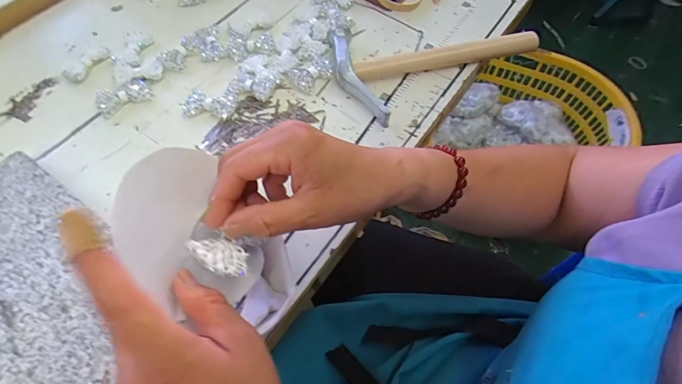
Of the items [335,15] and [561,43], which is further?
[561,43]

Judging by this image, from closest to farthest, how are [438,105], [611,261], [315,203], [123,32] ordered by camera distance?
[315,203] < [611,261] < [438,105] < [123,32]

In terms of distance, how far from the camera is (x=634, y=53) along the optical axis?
1639mm

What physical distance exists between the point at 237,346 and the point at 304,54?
1.158 feet

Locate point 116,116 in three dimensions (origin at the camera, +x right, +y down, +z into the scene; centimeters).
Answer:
(-25.2, -8.4, 42.0)

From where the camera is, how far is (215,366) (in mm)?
183

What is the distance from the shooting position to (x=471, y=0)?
51.6cm

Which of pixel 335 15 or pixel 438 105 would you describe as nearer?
pixel 438 105

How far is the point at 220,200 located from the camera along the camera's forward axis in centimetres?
23.6

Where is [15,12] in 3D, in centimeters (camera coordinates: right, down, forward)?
(-44.8, -24.7, 50.4)

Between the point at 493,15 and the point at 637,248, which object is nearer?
the point at 637,248

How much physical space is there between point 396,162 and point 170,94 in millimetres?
308

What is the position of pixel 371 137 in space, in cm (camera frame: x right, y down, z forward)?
(3.1, -5.8, 40.9)

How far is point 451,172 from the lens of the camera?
0.942ft

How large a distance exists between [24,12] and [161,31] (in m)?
0.21

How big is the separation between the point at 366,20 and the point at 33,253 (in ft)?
1.43

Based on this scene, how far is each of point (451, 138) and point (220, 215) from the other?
1045 mm

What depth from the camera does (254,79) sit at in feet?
1.42

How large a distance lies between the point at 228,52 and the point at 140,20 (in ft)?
0.46

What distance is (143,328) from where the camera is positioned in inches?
6.61

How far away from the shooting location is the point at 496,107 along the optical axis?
50.69 inches

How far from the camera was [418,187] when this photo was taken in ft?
0.87

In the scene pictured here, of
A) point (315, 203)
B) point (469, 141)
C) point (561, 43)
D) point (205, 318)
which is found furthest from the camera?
point (561, 43)
